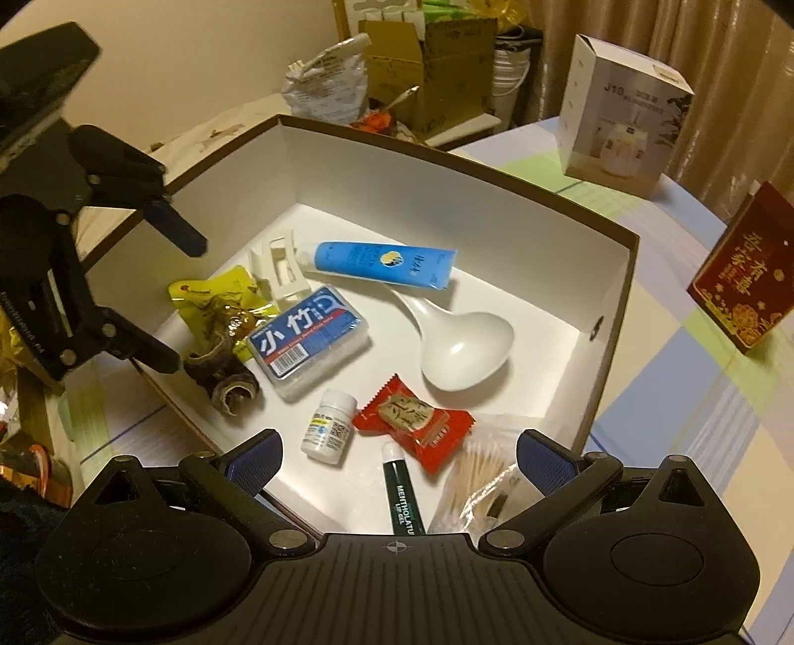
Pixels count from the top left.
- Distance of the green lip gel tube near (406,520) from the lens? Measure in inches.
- 8.5 inches
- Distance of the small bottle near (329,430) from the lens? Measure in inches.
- 9.3 inches
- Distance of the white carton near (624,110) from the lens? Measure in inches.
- 12.1 inches
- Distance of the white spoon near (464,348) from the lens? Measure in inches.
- 10.9 inches
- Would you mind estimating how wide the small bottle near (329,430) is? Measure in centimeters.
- 2.8 centimeters
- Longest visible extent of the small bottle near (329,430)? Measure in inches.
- 2.0 inches
